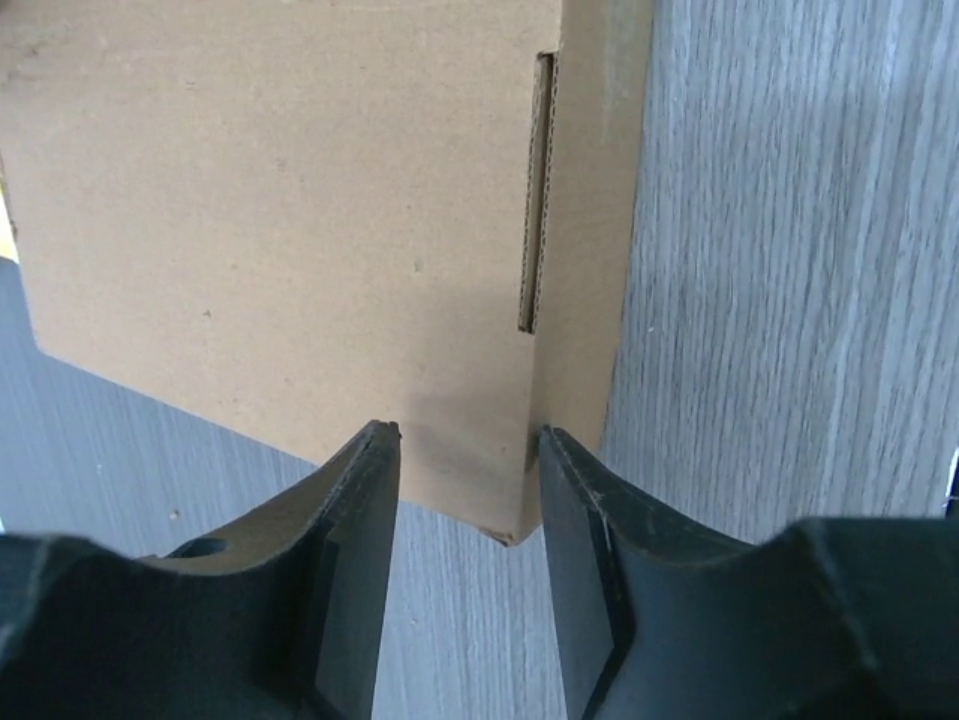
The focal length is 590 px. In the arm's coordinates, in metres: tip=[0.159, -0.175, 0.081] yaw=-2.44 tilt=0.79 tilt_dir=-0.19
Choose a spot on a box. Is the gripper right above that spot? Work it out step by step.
Box: at (304, 218)
Going straight down, the gripper lands at: (479, 427)
Gap right in the image ≈ -0.058 m
Gap up in the image ≈ 0.051 m
Image right, in the arm's axes = (cos(yaw), sin(yaw)) = (cos(-2.44), sin(-2.44)) = (-0.764, -0.645)
Image up, in the arm's axes = (-sin(yaw), cos(yaw)) = (0.645, -0.764)
Move = gap right × image right + gap up × image up = -0.058 × (-0.764, -0.645) + 0.051 × (0.645, -0.764) = (0.077, -0.002) m
New position = tip + move = (0.159, -0.175) + (0.077, -0.002) = (0.236, -0.177) m
Distance to move = √(0.077² + (-0.002)²) = 0.077 m
Lined up (within 0.02 m)? 0.077 ≥ 0.02, so no
